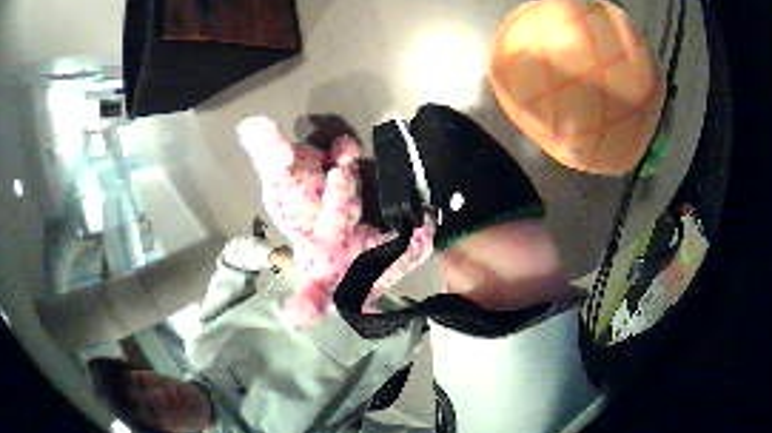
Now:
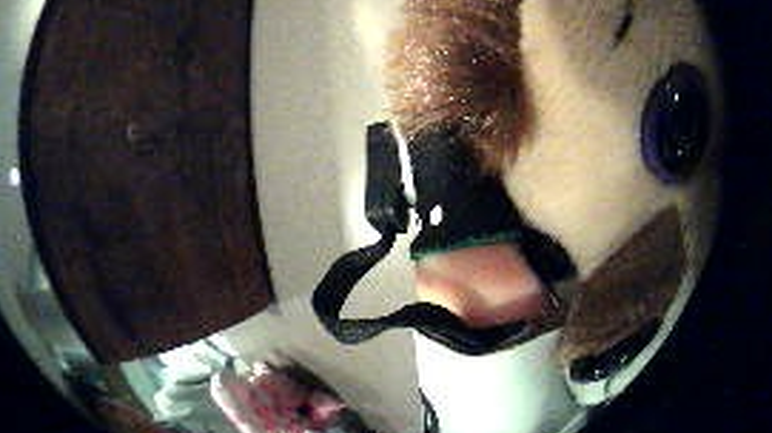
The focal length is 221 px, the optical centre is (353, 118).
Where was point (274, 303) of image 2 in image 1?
[300, 51]
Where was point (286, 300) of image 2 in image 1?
[310, 34]
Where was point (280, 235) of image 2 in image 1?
out of view
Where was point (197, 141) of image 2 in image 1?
out of view
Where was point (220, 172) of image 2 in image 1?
out of view
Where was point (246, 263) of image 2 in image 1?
[285, 7]
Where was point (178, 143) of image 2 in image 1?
out of view
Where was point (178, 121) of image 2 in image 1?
out of view
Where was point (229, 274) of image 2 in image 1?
[275, 7]
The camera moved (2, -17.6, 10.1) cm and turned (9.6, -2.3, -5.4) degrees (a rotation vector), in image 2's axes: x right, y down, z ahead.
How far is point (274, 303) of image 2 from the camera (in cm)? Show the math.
In image 1: (300, 51)
Lens distortion: too large to triangulate
Depth by eye ≈ 12.7 cm
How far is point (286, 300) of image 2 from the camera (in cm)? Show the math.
In image 1: (310, 34)
Lens distortion: too large to triangulate
Depth by eye ≈ 11.9 cm
